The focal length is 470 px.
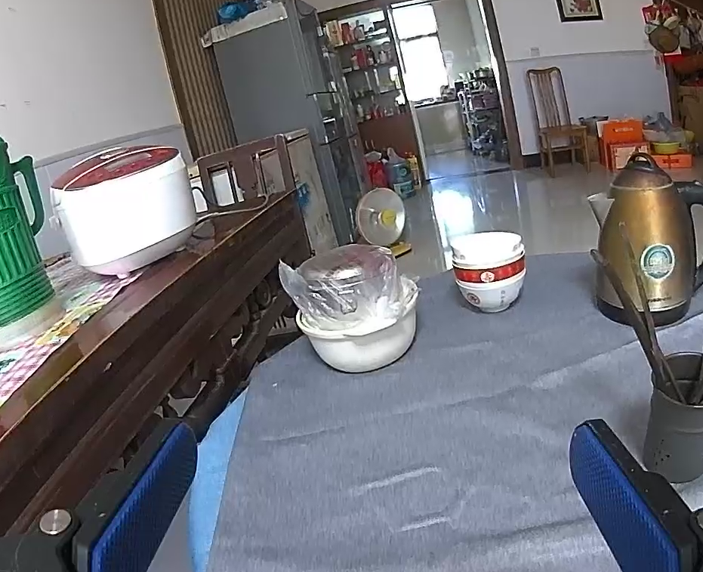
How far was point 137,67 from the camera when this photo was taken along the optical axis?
6.742 ft

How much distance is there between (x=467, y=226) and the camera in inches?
125.05

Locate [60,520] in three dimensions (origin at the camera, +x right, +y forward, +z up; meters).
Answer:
(-0.058, 0.069, -0.045)

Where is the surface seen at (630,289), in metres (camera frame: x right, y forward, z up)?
(0.385, 0.561, -0.004)

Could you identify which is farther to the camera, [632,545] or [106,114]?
[106,114]

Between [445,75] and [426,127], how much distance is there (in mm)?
607

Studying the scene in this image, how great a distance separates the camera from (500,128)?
4591 millimetres

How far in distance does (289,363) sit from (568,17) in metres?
4.780

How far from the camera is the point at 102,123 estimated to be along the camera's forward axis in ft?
5.885

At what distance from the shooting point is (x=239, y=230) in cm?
82.0

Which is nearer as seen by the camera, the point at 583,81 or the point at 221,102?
the point at 221,102

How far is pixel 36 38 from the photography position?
1.354 metres

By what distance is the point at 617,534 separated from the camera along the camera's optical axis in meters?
0.076

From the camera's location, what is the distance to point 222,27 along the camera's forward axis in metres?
2.730

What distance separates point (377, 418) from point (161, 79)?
2.459 m

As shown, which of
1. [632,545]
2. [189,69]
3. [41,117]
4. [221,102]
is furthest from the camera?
[221,102]

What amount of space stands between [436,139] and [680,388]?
4.794 m

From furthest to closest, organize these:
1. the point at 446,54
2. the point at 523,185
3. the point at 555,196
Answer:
the point at 446,54 → the point at 523,185 → the point at 555,196

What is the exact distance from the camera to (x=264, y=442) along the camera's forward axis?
0.562 metres

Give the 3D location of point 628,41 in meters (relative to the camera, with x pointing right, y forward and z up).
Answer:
(2.866, 3.746, 2.598)

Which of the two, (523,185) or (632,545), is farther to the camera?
(523,185)

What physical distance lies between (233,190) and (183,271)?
120.8cm

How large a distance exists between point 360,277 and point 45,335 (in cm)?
44.6
